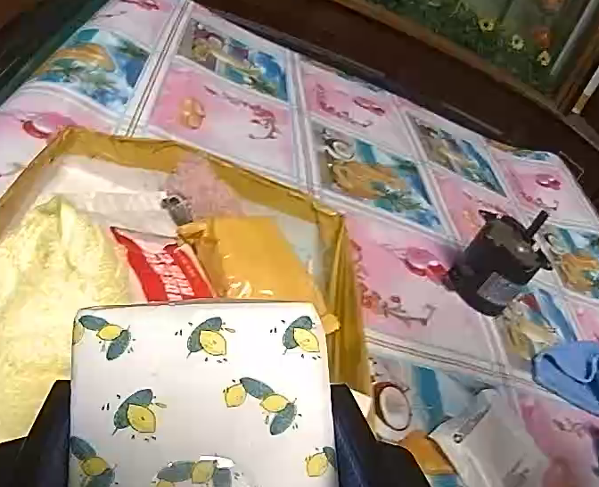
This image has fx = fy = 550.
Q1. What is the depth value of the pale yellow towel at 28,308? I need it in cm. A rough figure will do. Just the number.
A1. 19

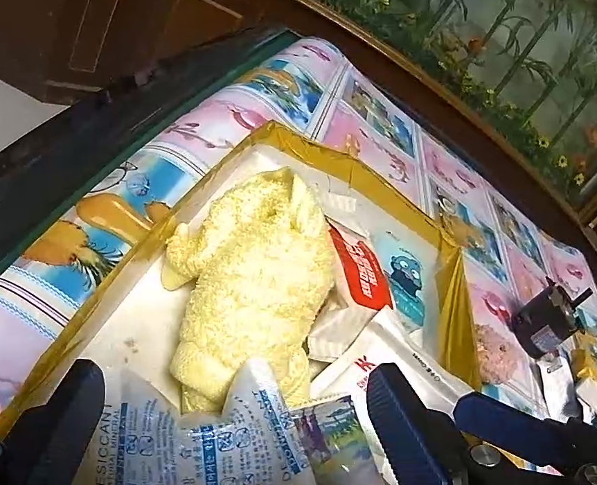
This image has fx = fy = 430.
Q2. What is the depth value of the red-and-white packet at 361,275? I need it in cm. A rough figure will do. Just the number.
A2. 24

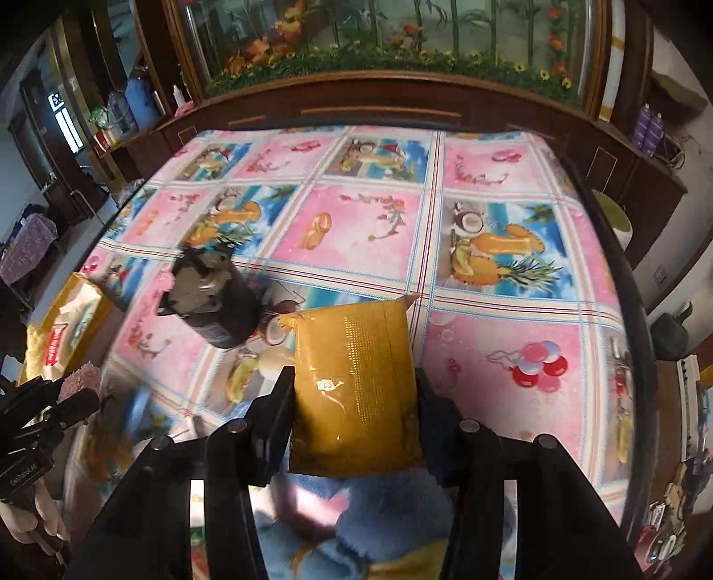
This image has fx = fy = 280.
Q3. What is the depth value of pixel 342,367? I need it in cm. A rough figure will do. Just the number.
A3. 8

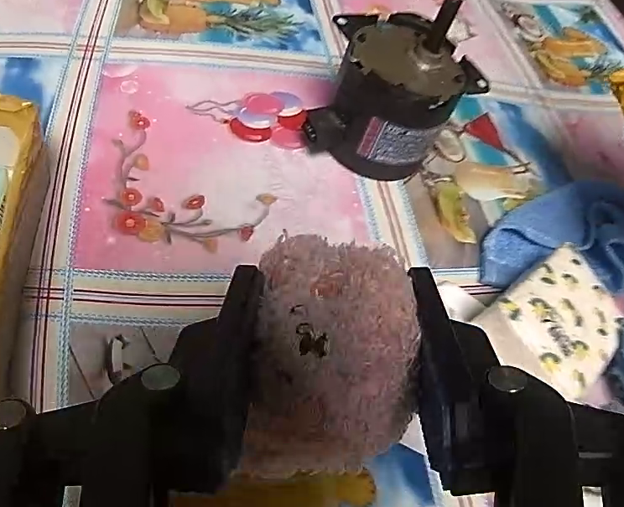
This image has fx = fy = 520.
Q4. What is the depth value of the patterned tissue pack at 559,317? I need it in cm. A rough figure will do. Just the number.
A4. 20

